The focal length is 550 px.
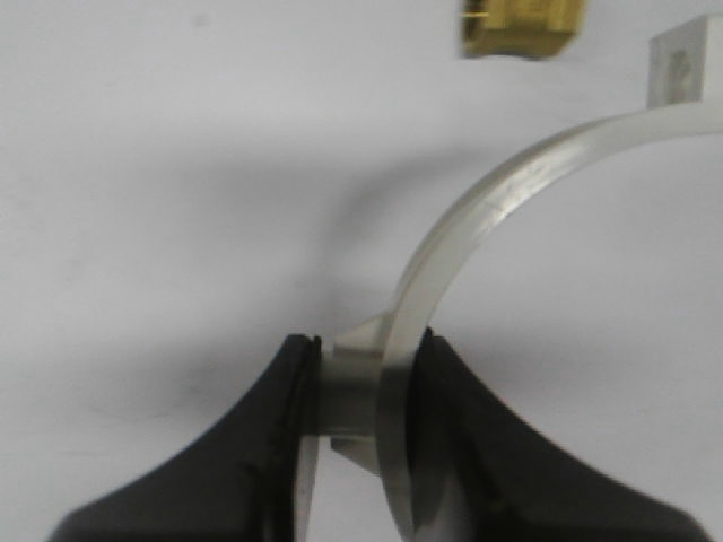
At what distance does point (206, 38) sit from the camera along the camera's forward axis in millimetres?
186

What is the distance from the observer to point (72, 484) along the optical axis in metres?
0.18

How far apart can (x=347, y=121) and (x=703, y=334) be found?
0.538 feet

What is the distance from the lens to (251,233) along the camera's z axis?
0.626 ft

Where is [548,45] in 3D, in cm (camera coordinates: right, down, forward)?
(6.4, -6.9, 19.3)

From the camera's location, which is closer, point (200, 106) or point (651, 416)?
point (200, 106)

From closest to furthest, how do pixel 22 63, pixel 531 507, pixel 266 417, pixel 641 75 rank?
pixel 531 507, pixel 266 417, pixel 22 63, pixel 641 75

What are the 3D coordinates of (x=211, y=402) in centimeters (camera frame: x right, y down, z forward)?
(-5.2, 5.4, 19.1)

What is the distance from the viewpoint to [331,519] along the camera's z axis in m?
0.20

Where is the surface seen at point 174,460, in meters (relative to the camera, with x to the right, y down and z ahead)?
(-0.024, 0.028, 0.073)

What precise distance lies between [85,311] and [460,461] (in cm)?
14.9

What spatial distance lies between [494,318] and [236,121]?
0.383ft

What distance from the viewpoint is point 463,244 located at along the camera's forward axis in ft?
0.36

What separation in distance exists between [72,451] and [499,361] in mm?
151

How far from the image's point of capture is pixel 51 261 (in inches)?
7.11

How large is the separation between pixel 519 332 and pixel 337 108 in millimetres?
106

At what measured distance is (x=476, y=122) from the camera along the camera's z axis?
0.20 metres

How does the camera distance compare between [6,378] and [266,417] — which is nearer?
[266,417]

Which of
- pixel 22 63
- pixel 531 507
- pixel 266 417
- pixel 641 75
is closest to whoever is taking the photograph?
pixel 531 507

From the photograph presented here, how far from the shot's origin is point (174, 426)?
18.9cm

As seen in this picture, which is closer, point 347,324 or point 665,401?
point 347,324

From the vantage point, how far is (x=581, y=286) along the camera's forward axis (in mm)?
212

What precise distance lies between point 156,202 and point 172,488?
0.14m
